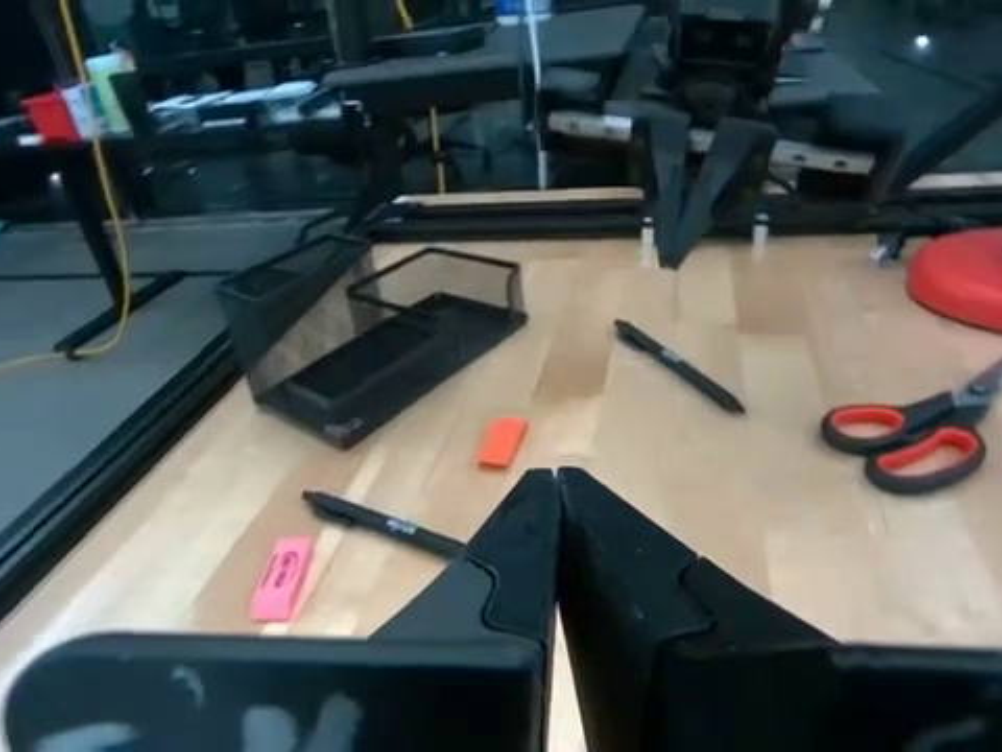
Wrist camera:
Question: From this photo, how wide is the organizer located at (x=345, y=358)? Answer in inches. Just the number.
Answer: 5.5

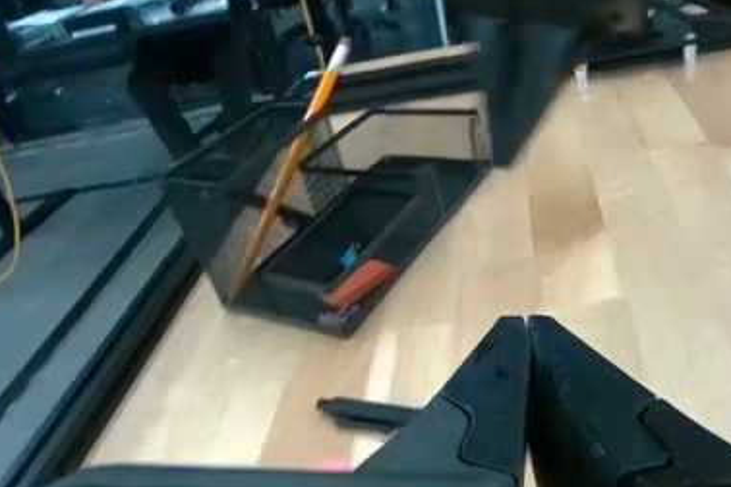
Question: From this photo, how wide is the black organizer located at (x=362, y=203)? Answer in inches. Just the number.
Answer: 6.8

